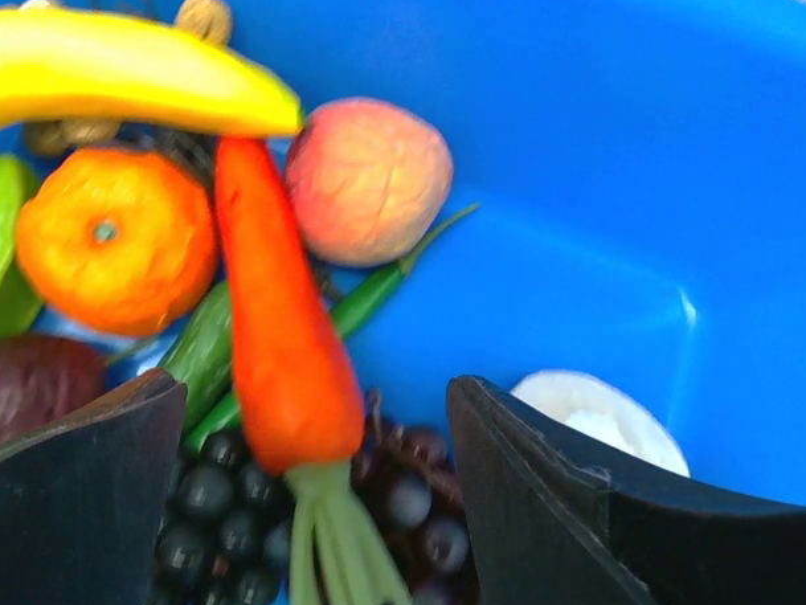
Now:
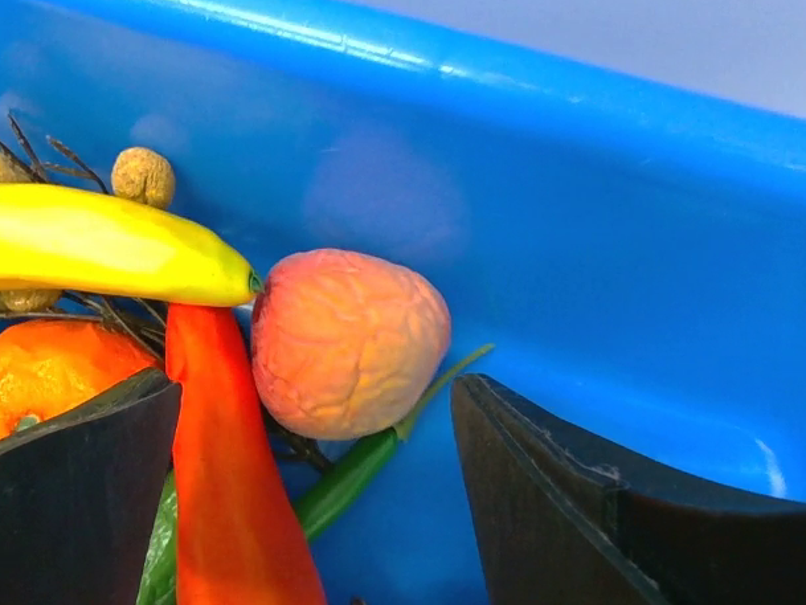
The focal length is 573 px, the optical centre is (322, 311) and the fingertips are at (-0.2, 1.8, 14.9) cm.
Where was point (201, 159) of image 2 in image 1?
[261, 7]
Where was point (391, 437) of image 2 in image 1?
[396, 270]
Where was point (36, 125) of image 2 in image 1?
out of view
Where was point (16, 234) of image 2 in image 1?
[101, 57]
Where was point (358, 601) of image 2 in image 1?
[373, 391]
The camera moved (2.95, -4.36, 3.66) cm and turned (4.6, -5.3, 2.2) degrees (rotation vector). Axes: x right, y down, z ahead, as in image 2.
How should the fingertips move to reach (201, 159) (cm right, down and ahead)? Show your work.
In image 1: (261, 7)
Lens distortion: small
With the camera's turn undone = (261, 7) rotated by (-4.6, 5.3, -2.2) degrees = (305, 67)
Shift in x = 305 - 201 = 104 px
Pixels from centre = 305 - 322 = -17 px
Depth = (focal length × move right - pixels from centre × move ahead) / shift = (573 × 2.95 - (-17) × 3.66) / 104 = (1690.35 - (-62.22)) / 104 = 1752.57 / 104 = 16.9 cm
Right of the camera = (x - centre x) × depth / focal length = (201 - 322) × 16.9 / 573 = -3.6 cm
Down from the camera = (y - centre y) × depth / focal length = (159 - 311) × 16.9 / 573 = -4.5 cm
Offset = (right, down, depth) - fingertips = (-3.6, -4.5, 16.9) - (-0.2, 1.8, 14.9) = (-3.4, -6.3, 2.0) cm
If I closed now, would that point be between the fingertips? no
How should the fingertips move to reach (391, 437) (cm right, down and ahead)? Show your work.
In image 1: (396, 270)
Lens distortion: small
With the camera's turn undone = (396, 270) rotated by (-4.6, 5.3, -2.2) degrees = (450, 312)
Shift in y = 312 - 437 = -125 px
Pixels from centre = 312 - 311 = 1 px
Depth = (focal length × move down - pixels from centre × move ahead) / shift = (573 × (-4.36) - 1 × 3.66) / (-125) = (-2498.28 - 3.66) / (-125) = -2501.94 / (-125) = 20.0 cm
Right of the camera = (x - centre x) × depth / focal length = (391 - 322) × 20.0 / 573 = 2.4 cm
Down from the camera = (y - centre y) × depth / focal length = (437 - 311) × 20.0 / 573 = 4.4 cm
Offset = (right, down, depth) - fingertips = (2.4, 4.4, 20.0) - (-0.2, 1.8, 14.9) = (2.6, 2.6, 5.1) cm
If I closed now, would that point be between the fingertips? no
